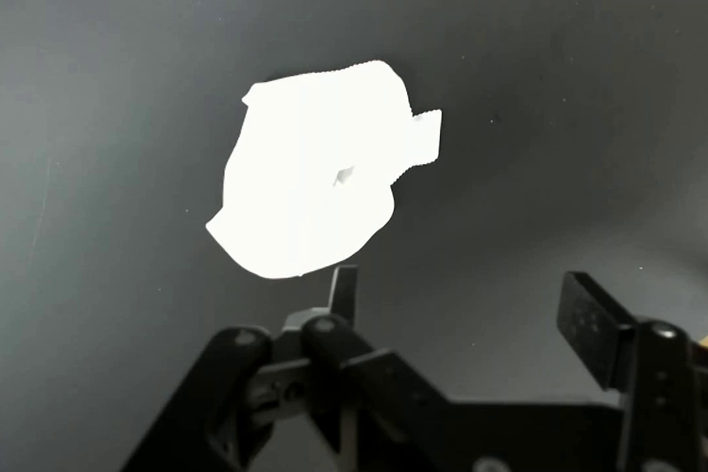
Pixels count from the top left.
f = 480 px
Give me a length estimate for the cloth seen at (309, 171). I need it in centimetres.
Estimated 18.8 cm.

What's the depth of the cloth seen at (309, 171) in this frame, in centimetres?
The depth is 35.3 cm.

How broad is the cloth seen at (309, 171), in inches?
It measures about 5.3 in.

